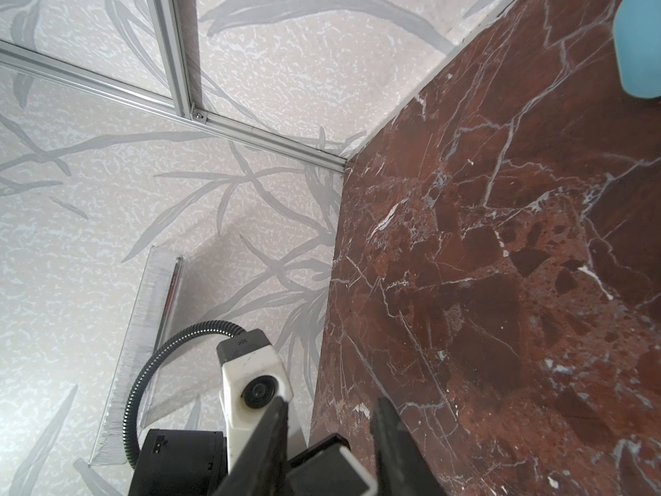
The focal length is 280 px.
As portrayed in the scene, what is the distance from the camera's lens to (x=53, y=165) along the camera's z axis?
563mm

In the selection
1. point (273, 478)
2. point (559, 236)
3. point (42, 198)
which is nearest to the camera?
point (273, 478)

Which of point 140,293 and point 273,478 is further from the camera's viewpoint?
point 140,293

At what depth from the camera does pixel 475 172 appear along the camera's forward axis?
0.31 metres

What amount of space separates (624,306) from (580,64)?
0.18 meters

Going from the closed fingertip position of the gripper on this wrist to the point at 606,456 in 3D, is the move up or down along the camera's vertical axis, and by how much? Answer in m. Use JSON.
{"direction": "down", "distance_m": 0.067}

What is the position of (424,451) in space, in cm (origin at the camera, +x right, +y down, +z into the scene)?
(10.1, 20.6, 30.0)

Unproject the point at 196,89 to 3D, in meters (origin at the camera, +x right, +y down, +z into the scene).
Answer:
(-0.284, -0.313, 0.586)

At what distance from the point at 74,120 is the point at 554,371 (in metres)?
0.86

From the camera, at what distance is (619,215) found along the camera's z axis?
18.6 cm

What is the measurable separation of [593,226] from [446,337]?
0.525 feet

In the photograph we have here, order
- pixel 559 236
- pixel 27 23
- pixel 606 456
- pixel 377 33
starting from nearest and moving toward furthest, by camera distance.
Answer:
pixel 606 456 < pixel 559 236 < pixel 377 33 < pixel 27 23

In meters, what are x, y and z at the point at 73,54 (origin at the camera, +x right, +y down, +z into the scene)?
(-0.500, -0.353, 0.538)

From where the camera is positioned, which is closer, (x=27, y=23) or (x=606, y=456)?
(x=606, y=456)

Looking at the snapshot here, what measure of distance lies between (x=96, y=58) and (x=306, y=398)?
0.82 meters

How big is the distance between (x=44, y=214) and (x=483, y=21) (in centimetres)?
81.7

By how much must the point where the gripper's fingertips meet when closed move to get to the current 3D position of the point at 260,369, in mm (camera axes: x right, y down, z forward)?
(-36, 11, 58)

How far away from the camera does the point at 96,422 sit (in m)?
0.55

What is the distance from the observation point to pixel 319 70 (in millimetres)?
497

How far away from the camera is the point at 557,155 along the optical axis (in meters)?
0.23

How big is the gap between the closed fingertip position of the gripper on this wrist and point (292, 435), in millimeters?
110

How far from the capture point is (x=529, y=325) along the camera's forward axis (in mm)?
225

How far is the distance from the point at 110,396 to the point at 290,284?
403mm

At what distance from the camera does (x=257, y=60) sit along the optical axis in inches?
19.47

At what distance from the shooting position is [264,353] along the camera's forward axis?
0.16m

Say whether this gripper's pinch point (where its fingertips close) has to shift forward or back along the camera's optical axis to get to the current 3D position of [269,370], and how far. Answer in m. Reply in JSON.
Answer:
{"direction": "forward", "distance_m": 0.060}

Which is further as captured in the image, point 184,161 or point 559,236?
point 184,161
